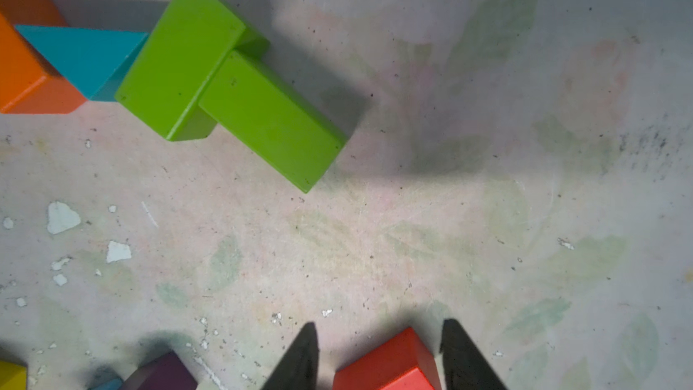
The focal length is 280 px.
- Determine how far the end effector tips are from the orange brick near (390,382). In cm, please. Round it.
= 8
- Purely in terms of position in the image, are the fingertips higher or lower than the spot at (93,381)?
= higher
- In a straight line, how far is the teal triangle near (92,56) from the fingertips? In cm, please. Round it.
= 16
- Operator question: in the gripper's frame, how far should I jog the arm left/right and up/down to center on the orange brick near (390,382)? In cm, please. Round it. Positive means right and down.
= (1, 8)
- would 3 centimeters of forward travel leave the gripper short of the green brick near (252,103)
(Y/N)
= Y
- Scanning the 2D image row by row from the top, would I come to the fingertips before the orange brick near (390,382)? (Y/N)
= Y
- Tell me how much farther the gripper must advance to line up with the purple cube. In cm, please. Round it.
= 3
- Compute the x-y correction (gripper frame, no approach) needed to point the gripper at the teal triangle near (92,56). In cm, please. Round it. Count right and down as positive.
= (-12, -7)
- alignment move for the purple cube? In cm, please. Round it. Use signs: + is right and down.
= (-13, 9)
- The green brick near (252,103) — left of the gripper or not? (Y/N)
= Y
